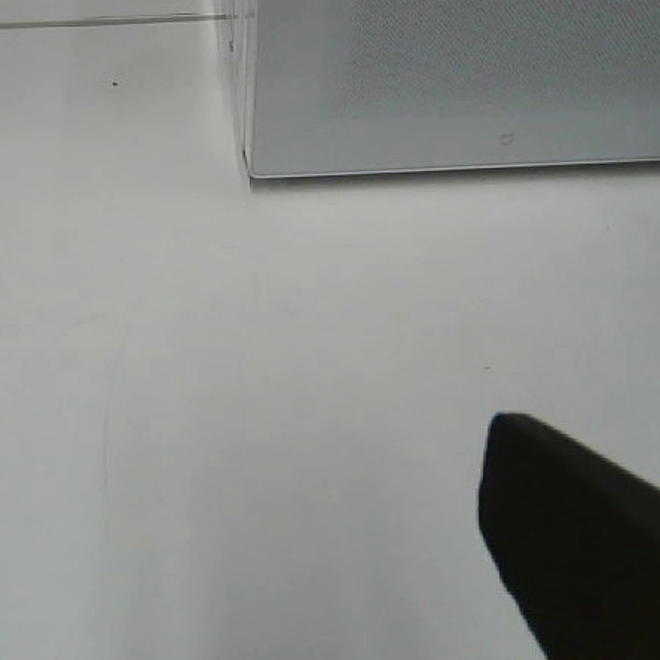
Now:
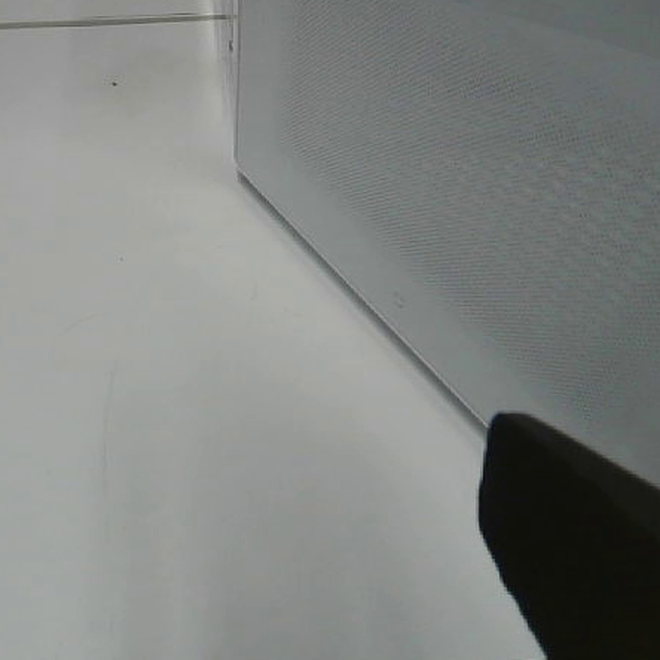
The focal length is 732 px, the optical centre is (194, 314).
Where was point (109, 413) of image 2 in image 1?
[110, 414]
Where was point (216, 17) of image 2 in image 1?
[216, 16]
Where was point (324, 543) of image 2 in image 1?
[326, 544]
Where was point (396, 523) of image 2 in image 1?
[397, 524]
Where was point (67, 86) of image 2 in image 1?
[68, 87]
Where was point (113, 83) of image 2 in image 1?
[114, 84]
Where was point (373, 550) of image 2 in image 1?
[375, 551]
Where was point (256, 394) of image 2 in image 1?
[257, 395]
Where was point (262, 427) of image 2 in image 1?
[263, 427]
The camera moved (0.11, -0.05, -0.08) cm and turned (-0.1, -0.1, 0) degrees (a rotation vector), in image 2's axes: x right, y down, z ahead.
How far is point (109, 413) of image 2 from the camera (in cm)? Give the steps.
Match in image 1: (110, 414)
Lens distortion: small
With the camera's turn undone = (110, 414) rotated by (0.1, 0.1, 0) degrees = (111, 413)
Shift in x = 111 - 109 = 2 px, too small to triangulate
Estimated depth: about 42.7 cm
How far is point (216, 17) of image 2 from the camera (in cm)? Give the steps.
Match in image 1: (216, 16)
Lens distortion: small
With the camera's turn undone = (216, 16) rotated by (0.1, 0.1, 0) degrees = (217, 14)
Shift in y = 14 - 17 = -3 px, too small to triangulate
Estimated depth: about 70.2 cm
